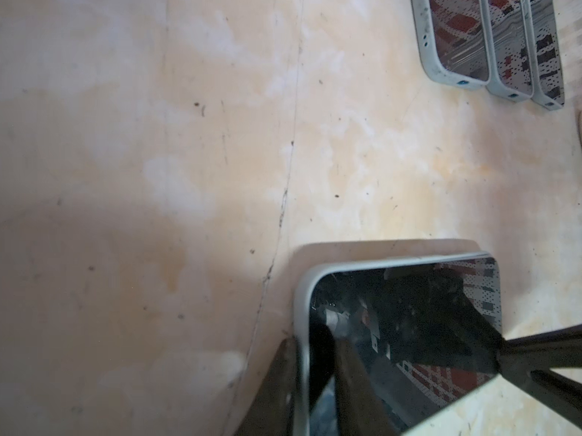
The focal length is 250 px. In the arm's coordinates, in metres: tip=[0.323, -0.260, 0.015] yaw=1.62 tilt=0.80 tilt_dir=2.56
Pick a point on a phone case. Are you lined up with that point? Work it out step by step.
Phone case: at (300, 318)
Where the gripper would land if lowered straight down: (312, 354)
Error right in the picture ≈ -0.004 m
Error up in the picture ≈ 0.012 m
Picture right, in the arm's axes = (cos(yaw), sin(yaw)) = (cos(1.62), sin(1.62)) = (-0.049, 0.999)
Picture up, in the arm's axes = (-sin(yaw), cos(yaw)) = (-0.999, -0.049)
Move = error right × picture right + error up × picture up = -0.004 × (-0.049, 0.999) + 0.012 × (-0.999, -0.049) = (-0.012, -0.005) m
Goal = tip + move = (0.323, -0.260) + (-0.012, -0.005) = (0.311, -0.265) m
Distance to move = √((-0.012)² + (-0.005)²) = 0.013 m
Lined up (within 0.02 m)? 0.013 < 0.02, so yes
